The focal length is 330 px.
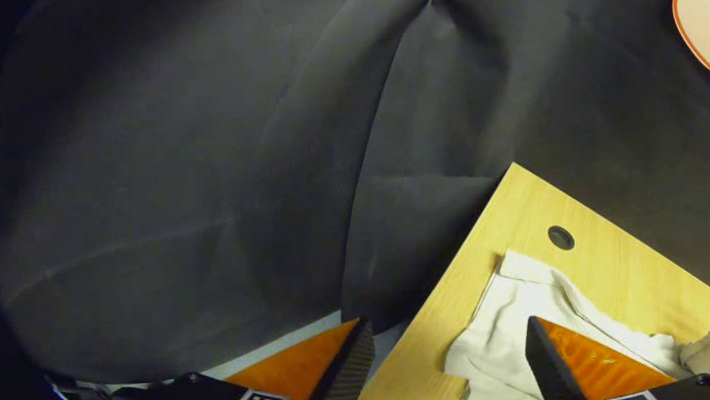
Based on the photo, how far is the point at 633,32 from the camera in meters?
0.271

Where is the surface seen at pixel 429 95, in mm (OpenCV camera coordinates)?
(135, -231, 580)

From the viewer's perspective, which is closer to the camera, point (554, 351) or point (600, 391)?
point (600, 391)

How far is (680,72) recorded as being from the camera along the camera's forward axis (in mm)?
248

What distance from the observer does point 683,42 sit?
217 millimetres

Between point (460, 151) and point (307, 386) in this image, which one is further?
point (460, 151)

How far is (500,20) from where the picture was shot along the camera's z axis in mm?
406

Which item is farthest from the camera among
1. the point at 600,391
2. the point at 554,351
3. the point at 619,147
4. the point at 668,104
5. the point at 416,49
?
the point at 416,49

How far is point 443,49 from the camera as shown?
51.0cm

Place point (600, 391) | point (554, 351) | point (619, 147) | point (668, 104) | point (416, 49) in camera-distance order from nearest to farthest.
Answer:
point (600, 391) → point (554, 351) → point (668, 104) → point (619, 147) → point (416, 49)

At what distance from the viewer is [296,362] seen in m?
0.114

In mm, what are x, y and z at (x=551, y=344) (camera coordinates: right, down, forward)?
(78, 72, 105)

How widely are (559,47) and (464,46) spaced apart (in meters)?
0.171

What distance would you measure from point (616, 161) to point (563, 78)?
0.202 meters

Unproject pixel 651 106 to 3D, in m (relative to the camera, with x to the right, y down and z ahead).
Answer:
(0.446, -0.171, 0.317)

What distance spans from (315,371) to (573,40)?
0.550 m

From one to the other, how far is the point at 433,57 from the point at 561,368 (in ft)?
1.924

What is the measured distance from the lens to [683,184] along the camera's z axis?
0.334m

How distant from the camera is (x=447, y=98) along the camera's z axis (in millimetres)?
578

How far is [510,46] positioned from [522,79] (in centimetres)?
7.2

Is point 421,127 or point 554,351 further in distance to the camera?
point 421,127

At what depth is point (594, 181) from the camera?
485mm

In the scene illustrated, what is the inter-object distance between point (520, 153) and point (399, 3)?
0.409 metres
